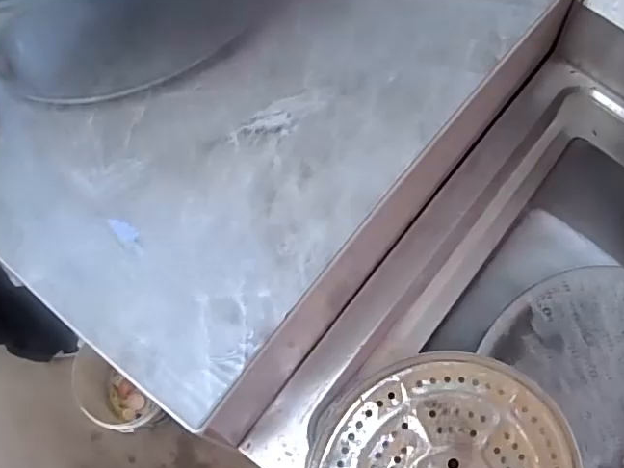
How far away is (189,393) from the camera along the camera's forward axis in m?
0.353

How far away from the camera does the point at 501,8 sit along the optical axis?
0.485 meters

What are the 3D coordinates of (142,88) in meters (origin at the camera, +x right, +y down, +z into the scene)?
(-0.135, -0.120, 0.452)

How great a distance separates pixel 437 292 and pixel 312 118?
204 millimetres

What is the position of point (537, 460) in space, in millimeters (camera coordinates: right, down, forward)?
(192, 188, 449)

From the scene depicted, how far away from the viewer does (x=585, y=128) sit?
1.989ft

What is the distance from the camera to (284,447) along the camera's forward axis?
1.545 feet

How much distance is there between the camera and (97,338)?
374 millimetres

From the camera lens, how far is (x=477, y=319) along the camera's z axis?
70.5 cm

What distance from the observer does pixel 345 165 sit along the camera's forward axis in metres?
0.419

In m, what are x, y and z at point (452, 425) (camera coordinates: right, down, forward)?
(0.117, 0.158, 0.465)

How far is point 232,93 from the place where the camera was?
17.65 inches

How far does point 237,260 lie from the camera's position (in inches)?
15.34
